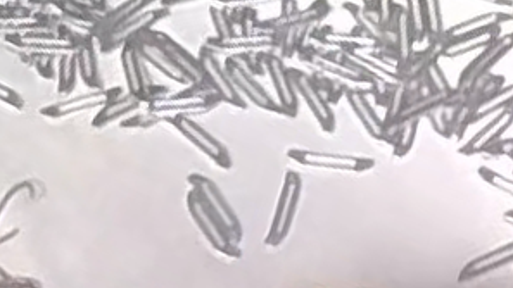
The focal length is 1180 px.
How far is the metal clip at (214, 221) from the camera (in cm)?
47.1
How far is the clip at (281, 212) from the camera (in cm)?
47.1
